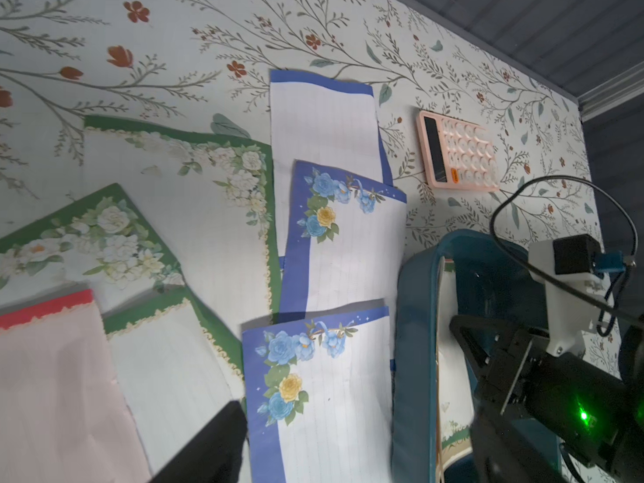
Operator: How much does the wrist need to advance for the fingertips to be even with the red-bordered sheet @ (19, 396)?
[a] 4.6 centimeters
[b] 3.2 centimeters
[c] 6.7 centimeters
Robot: a
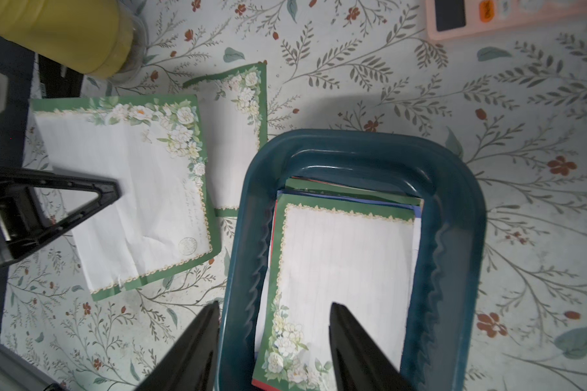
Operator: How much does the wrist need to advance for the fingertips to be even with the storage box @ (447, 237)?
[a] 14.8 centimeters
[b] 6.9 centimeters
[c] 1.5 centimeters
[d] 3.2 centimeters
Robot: b
